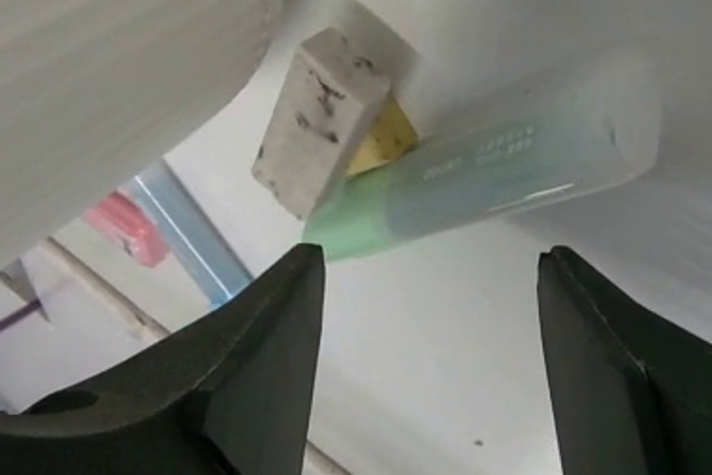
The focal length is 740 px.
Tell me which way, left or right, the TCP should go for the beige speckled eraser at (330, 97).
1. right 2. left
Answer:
2
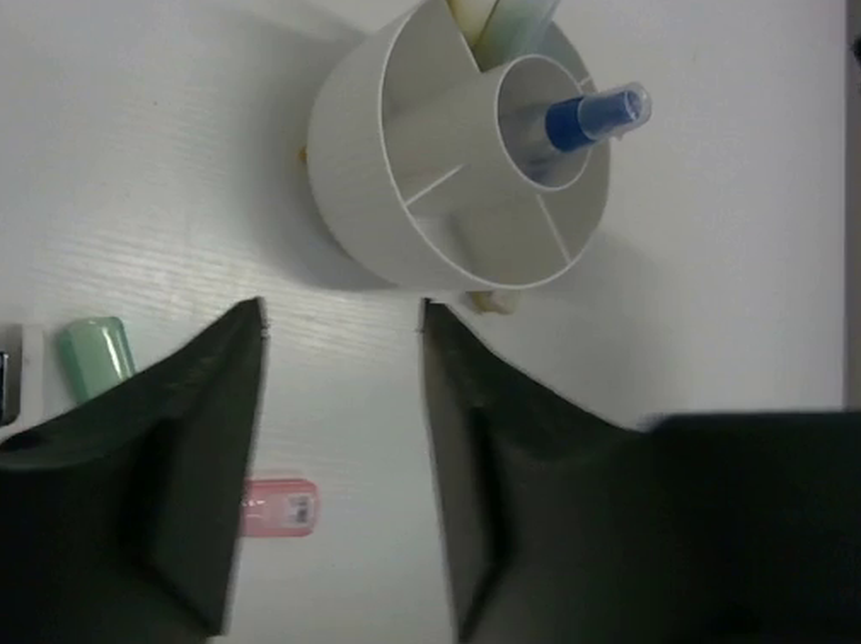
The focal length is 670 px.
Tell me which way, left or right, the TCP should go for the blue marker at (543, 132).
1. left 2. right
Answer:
2
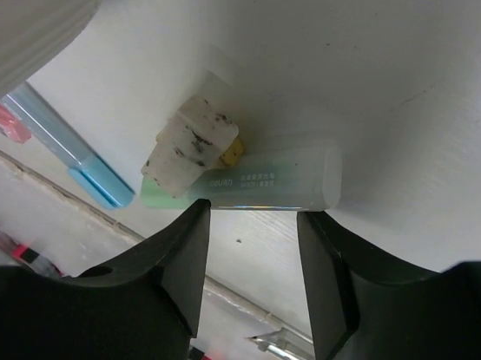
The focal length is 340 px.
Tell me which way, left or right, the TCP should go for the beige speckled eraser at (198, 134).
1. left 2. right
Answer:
1
